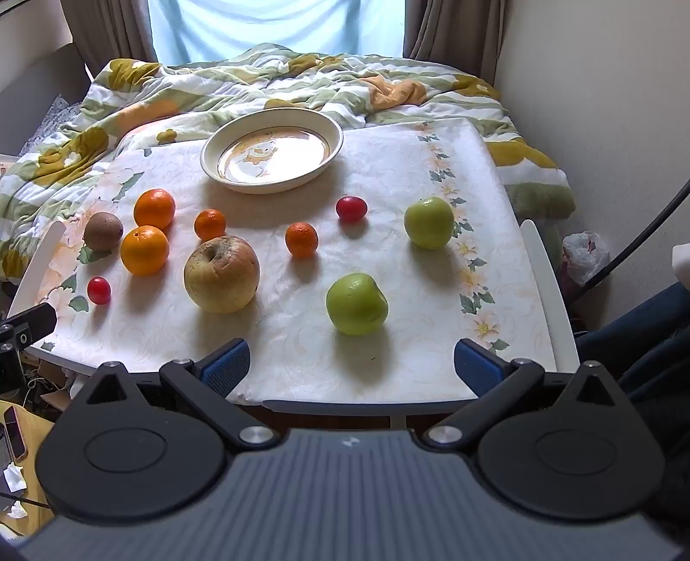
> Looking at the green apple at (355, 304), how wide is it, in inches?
Maybe 1.8 in.
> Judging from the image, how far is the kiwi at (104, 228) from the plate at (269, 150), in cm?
Estimated: 25.2 cm.
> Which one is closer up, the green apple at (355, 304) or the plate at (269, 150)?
The green apple is in front.
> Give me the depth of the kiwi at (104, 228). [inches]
It's about 12.1 in away.
